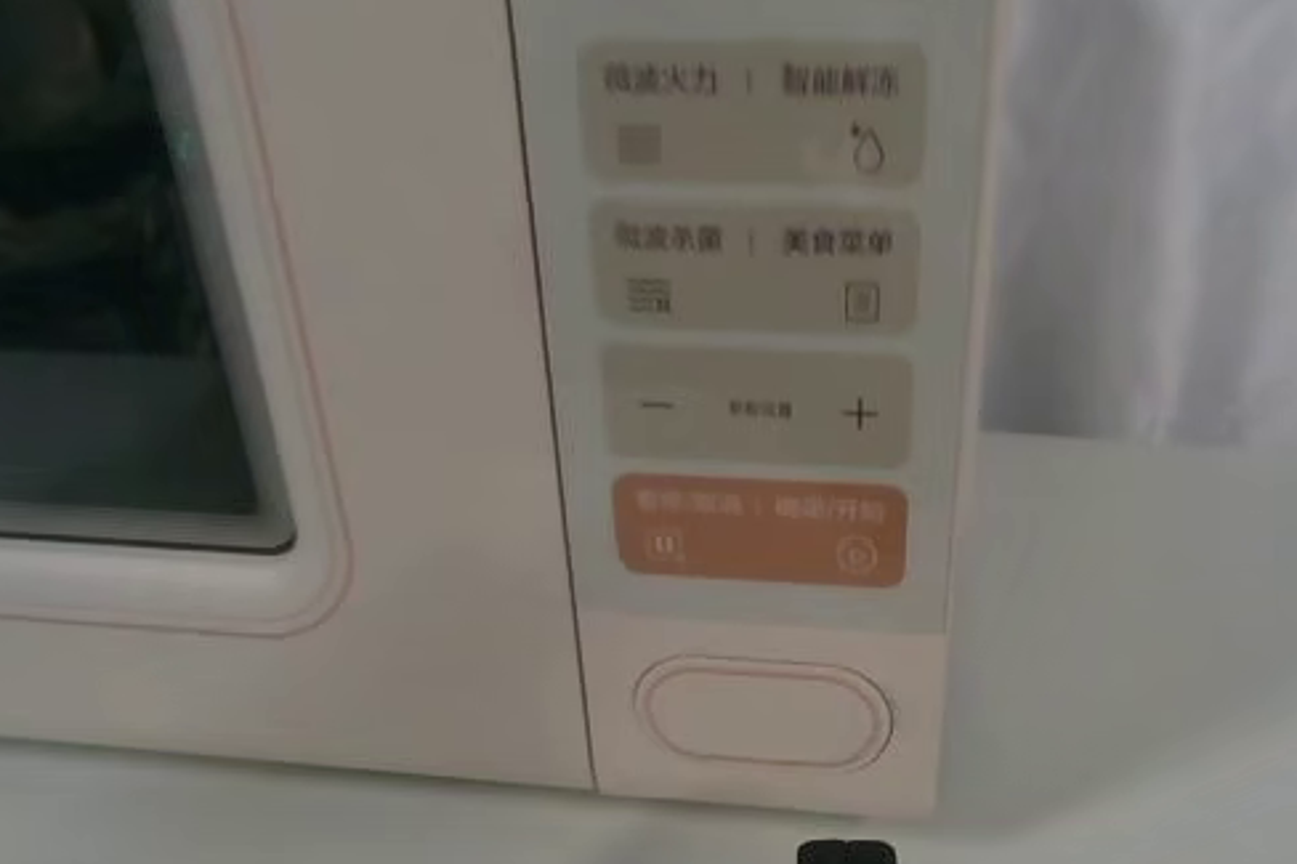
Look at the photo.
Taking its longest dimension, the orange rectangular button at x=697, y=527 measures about 58 mm.
